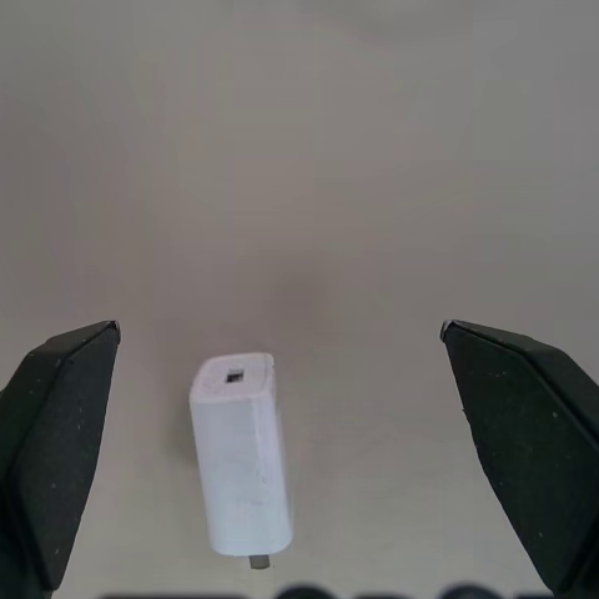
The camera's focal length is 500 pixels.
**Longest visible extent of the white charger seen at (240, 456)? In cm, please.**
About 6.0 cm.

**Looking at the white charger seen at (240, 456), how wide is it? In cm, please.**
About 2.4 cm.

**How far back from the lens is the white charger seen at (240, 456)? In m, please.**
About 0.143 m.

